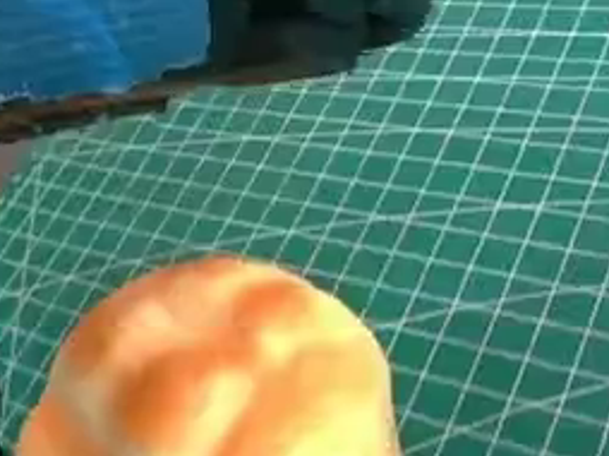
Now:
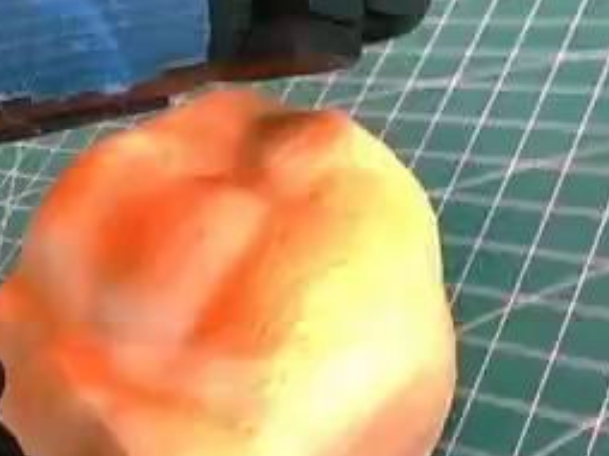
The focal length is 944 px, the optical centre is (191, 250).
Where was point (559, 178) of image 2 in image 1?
[491, 323]
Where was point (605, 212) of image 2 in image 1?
[525, 356]
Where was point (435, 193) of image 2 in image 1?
[389, 325]
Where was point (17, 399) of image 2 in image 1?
out of view
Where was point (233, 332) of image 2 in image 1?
out of view
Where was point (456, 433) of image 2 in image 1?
out of view
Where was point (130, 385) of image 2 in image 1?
out of view
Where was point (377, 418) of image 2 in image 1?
out of view
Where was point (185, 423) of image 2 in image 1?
out of view
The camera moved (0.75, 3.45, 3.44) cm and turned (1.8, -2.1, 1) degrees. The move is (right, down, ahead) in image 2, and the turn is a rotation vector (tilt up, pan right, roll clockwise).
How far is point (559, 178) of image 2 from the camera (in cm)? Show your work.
Match in image 1: (491, 323)
Lens distortion: small
Without the rotation = (491, 323) rotated by (-1.8, 2.1, -1) degrees = (532, 348)
Disparity in y = 348 - 178 = 170 px
Pixels from centre = 348 - 250 = 98 px
Depth = (focal length * move down - pixels from centre * move ahead) / disparity = (944 * 3.45 - 98 * 3.44) / 170 = (3256.8 - 337.12) / 170 = 2919.68 / 170 = 17.2 cm
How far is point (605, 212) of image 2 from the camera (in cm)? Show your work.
Match in image 1: (525, 356)
Lens distortion: small
Without the rotation = (525, 356) rotated by (-1.8, 2.1, -1) degrees = (568, 382)
Disparity in y = 382 - 212 = 170 px
Pixels from centre = 382 - 250 = 132 px
Depth = (focal length * move down - pixels from centre * move ahead) / disparity = (944 * 3.45 - 132 * 3.44) / 170 = (3256.8 - 454.08) / 170 = 2802.72 / 170 = 16.5 cm
